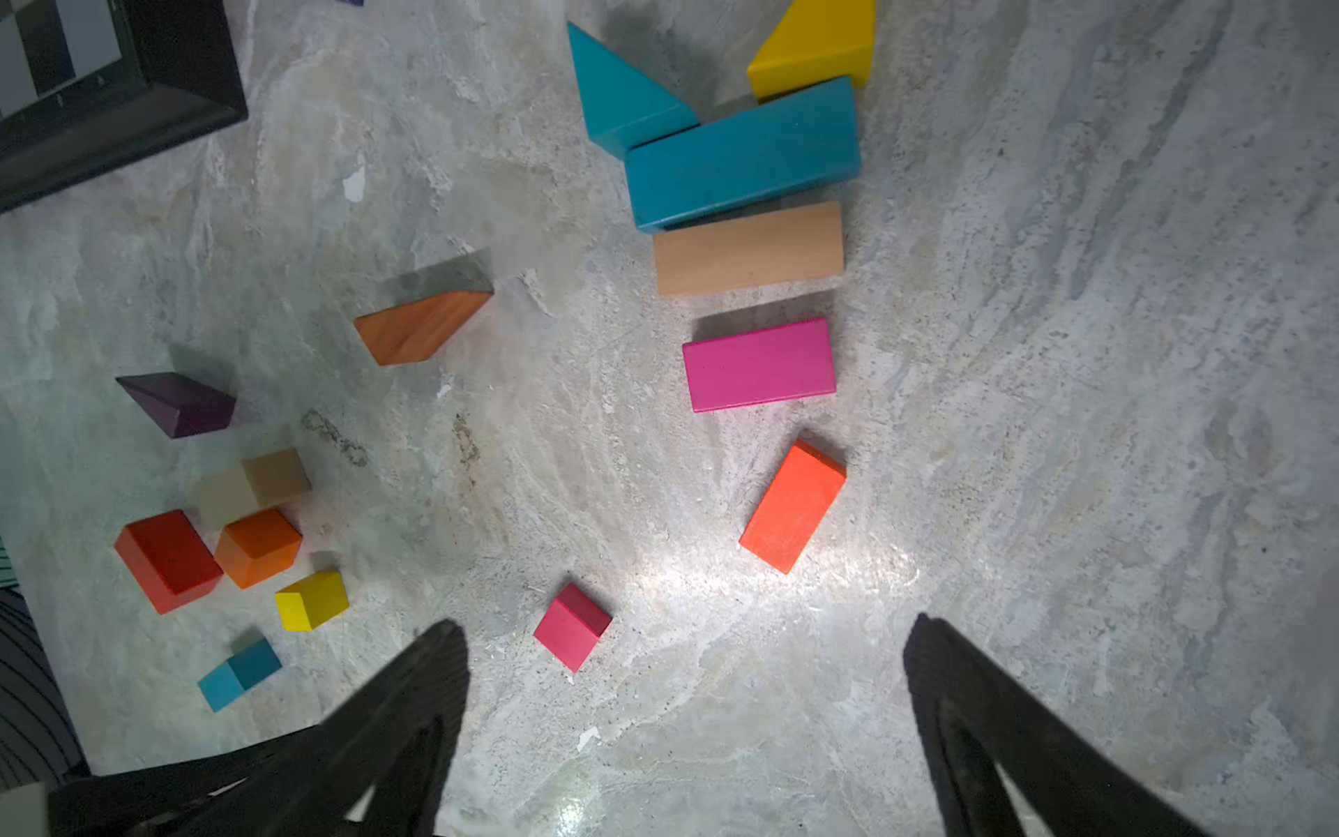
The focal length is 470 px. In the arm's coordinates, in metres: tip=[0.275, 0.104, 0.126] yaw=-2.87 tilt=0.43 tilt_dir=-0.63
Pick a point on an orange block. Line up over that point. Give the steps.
Orange block: pixel (791, 506)
Spot straight below the gripper: (756, 504)
Error right in the image: about 0.015 m
Error up in the image: about 0.001 m
Image right, in the arm's axes = (cos(yaw), sin(yaw)) = (cos(-2.87), sin(-2.87)) = (-0.963, -0.268)
Image up, in the arm's axes = (-sin(yaw), cos(yaw)) = (0.268, -0.963)
Move = error right * image right + error up * image up = 0.015 * (-0.963, -0.268) + 0.001 * (0.268, -0.963) = (-0.014, -0.005) m
Target = tip + move = (0.275, 0.104) + (-0.014, -0.005) = (0.261, 0.099) m
Distance to move = sqrt((-0.014)^2 + (-0.005)^2) = 0.015 m
Lined up before the move (within 0.02 m)? 0.015 < 0.02, so yes
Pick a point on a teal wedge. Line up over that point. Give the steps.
Teal wedge: pixel (622, 97)
Spot straight below the gripper: (756, 504)
Error right in the image: about -0.052 m
Error up in the image: about 0.150 m
Image right, in the arm's axes = (cos(yaw), sin(yaw)) = (cos(-2.87), sin(-2.87)) = (-0.963, -0.268)
Image up, in the arm's axes = (-sin(yaw), cos(yaw)) = (0.268, -0.963)
Move = error right * image right + error up * image up = -0.052 * (-0.963, -0.268) + 0.150 * (0.268, -0.963) = (0.090, -0.131) m
Target = tip + move = (0.275, 0.104) + (0.090, -0.131) = (0.365, -0.027) m
Distance to move = sqrt(0.090^2 + (-0.131)^2) = 0.159 m
Lined up before the move (within 0.02 m)? 0.159 >= 0.02, so no
